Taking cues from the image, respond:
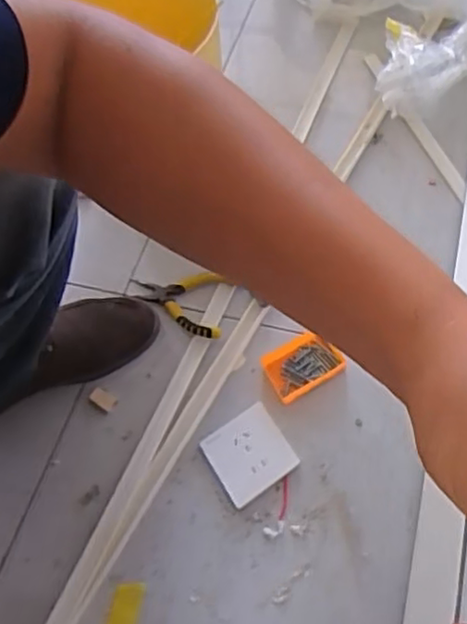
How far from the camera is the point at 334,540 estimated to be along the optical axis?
710mm

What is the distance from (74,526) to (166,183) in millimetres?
557

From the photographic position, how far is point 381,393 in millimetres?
751

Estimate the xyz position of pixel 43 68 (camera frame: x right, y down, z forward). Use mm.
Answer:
(-82, -108, 283)

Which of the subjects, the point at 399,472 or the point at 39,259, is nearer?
the point at 39,259

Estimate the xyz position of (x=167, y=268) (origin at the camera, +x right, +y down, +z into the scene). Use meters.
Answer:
(-0.080, -0.061, 0.841)

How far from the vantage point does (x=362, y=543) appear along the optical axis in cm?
70.4

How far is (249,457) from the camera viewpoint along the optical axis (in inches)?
29.58

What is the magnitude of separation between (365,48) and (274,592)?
79.8cm

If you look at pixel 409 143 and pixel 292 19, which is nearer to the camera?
pixel 409 143

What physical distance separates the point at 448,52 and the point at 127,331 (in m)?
0.63

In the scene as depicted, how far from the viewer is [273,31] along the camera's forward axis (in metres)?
1.07

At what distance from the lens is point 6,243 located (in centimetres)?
45.8

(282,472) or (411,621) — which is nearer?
(411,621)

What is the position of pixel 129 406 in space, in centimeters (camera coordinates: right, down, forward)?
(-11.6, 10.6, 79.9)

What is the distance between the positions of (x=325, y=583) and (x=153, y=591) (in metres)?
0.18

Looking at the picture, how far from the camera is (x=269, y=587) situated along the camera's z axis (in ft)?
2.31

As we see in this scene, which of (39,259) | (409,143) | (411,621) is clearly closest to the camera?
(39,259)

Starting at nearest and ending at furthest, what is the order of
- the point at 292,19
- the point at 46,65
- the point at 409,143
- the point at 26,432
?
the point at 46,65, the point at 26,432, the point at 409,143, the point at 292,19

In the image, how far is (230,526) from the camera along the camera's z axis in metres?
0.73

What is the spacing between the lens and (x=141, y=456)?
776mm

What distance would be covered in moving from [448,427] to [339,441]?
1.833 ft

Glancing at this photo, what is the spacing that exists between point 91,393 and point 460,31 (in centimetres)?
75.7
